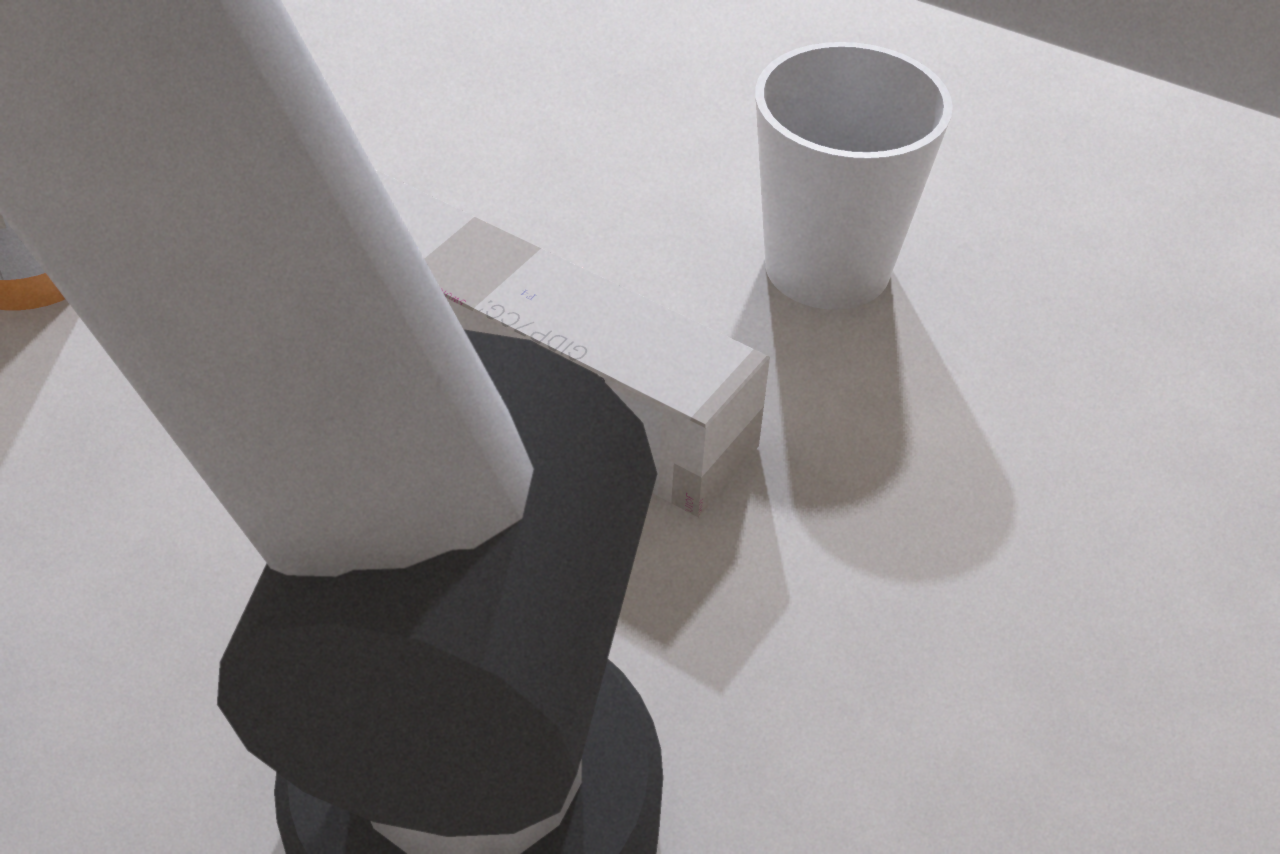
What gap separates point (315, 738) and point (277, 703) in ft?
0.04

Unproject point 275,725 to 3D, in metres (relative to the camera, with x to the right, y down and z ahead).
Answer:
(-0.078, 0.064, 0.332)

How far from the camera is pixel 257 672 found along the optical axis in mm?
317

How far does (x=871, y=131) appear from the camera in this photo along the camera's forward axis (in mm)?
585

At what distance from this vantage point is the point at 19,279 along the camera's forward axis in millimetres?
564

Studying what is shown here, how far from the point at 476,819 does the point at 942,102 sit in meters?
0.32

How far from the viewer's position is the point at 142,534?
50.4 cm

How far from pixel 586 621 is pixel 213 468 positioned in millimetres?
83

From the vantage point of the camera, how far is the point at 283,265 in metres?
0.27

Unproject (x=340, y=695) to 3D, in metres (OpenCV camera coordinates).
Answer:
(-0.061, 0.055, 0.317)

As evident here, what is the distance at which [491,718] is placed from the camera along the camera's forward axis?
1.022 ft

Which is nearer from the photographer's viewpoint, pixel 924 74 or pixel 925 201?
pixel 924 74

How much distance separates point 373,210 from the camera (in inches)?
11.11

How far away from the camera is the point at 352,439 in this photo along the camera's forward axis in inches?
11.34

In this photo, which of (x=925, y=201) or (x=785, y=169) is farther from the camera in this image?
(x=925, y=201)

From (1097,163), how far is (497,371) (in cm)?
39.2

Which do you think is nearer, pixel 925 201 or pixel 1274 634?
pixel 1274 634
